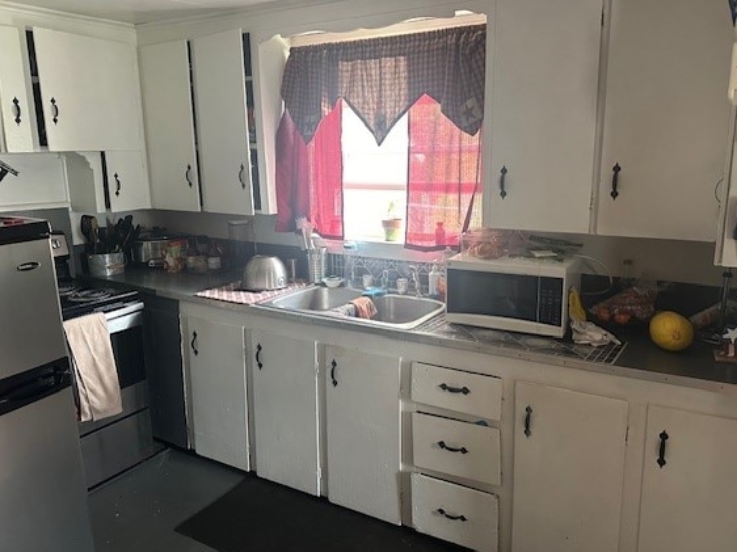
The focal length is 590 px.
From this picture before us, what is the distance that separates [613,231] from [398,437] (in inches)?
44.3

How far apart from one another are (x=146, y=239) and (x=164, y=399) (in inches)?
39.0

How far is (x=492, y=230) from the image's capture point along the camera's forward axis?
2.48m

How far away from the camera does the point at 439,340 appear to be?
2.16 m

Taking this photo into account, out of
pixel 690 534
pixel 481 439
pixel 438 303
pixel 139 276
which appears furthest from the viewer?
pixel 139 276

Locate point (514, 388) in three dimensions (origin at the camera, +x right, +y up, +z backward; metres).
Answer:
(0.51, -0.40, -2.06)

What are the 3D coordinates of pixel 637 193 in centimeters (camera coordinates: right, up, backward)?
(92, 28, -200)

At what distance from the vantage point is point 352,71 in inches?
111

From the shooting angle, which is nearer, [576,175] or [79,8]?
[576,175]

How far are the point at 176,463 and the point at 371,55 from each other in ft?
7.28

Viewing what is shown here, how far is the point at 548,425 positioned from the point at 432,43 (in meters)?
1.66

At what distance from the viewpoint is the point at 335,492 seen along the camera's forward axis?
2.57 m

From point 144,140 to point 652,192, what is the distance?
2.66 m

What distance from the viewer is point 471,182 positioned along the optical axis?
2.60 metres

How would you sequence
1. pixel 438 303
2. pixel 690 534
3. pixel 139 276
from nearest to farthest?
pixel 690 534 < pixel 438 303 < pixel 139 276

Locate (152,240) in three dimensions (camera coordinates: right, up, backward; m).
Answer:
(-1.25, 0.20, -3.47)

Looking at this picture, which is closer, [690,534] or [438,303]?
[690,534]

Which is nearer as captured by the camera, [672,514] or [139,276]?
[672,514]

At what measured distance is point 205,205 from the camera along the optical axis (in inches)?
127

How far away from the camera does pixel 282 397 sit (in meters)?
2.65

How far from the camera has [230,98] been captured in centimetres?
298

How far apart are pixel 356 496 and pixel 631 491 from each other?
3.67 feet

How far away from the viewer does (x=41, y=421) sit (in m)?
1.89
